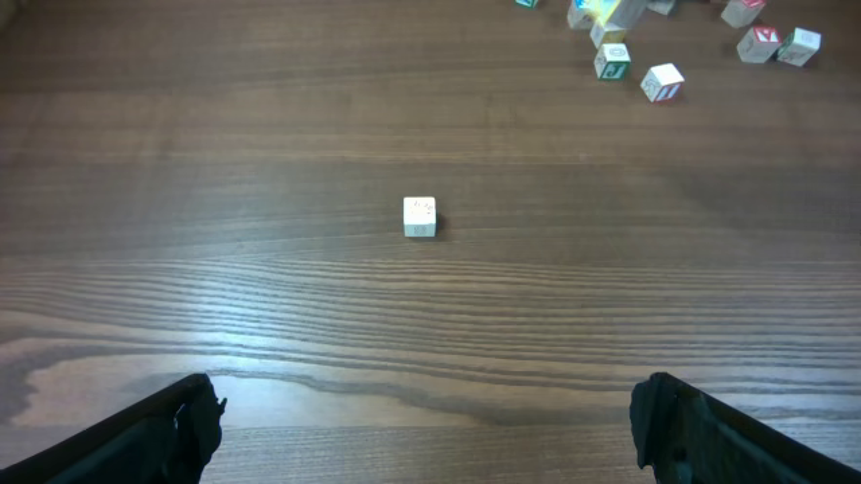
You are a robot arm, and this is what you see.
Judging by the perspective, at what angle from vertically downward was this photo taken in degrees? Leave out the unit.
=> 26
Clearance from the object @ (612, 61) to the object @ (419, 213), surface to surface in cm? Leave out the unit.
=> 28.4
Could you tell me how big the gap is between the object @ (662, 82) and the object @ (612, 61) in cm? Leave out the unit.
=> 2.4
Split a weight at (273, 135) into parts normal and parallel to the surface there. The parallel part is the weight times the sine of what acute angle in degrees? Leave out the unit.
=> 0
